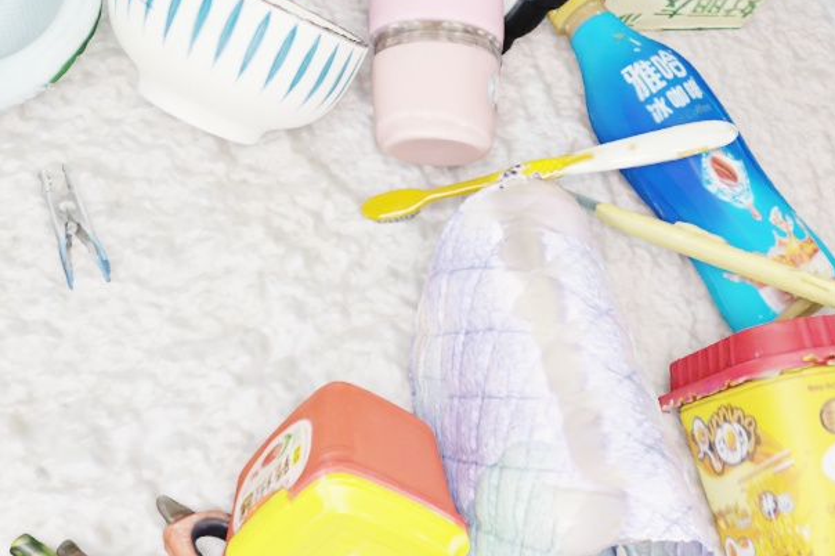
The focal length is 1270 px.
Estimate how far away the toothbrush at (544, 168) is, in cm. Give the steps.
Edges: (363, 215), (736, 130)
Real span parallel to the image plane ≈ 18.9 cm
Span in pixels = √((736 − 363)² + (215 − 130)²) = 383 px
Depth = focal length × real span ÷ span in pixels = 1270 × 18.9 ÷ 383 = 62.7 cm
